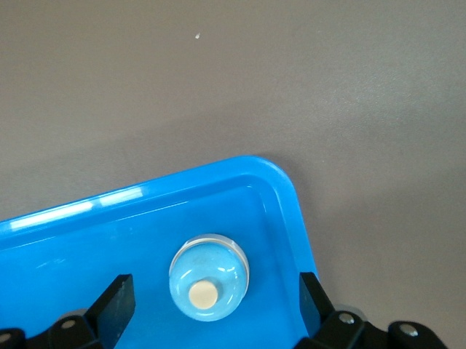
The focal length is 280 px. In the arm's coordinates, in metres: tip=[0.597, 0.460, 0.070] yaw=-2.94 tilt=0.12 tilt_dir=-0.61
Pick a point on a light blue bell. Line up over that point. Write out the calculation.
Light blue bell: at (208, 275)
Spot straight below the gripper: (224, 255)
Offset right in the image ≈ -0.011 m
Offset up in the image ≈ -0.012 m
Image right, in the arm's axes = (cos(yaw), sin(yaw)) = (cos(-2.94), sin(-2.94)) = (-0.980, -0.200)
Image up, in the arm's axes = (-sin(yaw), cos(yaw)) = (0.200, -0.980)
Move = offset right × image right + offset up × image up = -0.011 × (-0.980, -0.200) + (-0.012) × (0.200, -0.980) = (0.008, 0.014) m
Goal = tip + move = (0.597, 0.460) + (0.008, 0.014) = (0.605, 0.474) m
Length of the move = √(0.008² + 0.014²) = 0.016 m
Already lined up (within 0.02 m)? 0.016 < 0.02, so yes
